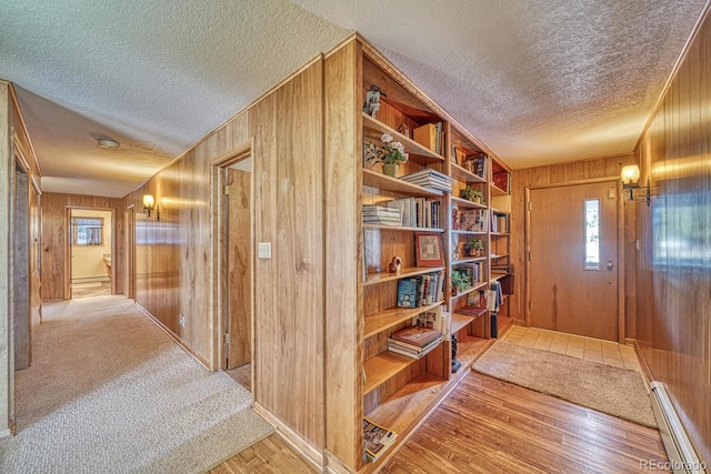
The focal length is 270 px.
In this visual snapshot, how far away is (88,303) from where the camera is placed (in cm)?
535

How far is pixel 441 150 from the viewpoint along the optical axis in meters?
2.29

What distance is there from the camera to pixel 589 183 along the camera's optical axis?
3533 millimetres

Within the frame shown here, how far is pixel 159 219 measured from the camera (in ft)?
12.7

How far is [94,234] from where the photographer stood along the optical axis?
8039 mm

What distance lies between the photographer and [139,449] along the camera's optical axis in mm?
1642

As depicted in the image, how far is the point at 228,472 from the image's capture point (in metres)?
1.48

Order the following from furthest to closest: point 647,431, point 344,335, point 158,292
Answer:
point 158,292 → point 647,431 → point 344,335

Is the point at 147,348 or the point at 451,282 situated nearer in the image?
the point at 451,282

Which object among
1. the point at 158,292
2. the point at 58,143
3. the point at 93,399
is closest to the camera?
the point at 93,399

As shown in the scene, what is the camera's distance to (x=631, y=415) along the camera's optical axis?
6.37ft

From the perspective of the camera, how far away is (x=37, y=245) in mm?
3570

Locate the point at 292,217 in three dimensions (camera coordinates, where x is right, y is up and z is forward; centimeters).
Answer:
(-38, 12, 168)

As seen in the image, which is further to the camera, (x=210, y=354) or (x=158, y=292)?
(x=158, y=292)

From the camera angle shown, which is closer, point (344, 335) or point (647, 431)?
point (344, 335)

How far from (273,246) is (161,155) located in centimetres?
248

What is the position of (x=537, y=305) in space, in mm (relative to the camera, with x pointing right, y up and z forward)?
(2567, -973, 3877)

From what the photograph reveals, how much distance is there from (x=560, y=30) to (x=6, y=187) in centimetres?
334

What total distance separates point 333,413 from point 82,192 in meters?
7.12

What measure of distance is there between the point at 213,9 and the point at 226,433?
2.35m

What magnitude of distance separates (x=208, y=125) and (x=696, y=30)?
313cm

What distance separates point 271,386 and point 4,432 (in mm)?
1672

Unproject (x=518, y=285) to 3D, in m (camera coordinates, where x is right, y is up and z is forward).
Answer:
(2.38, -0.71, 4.01)
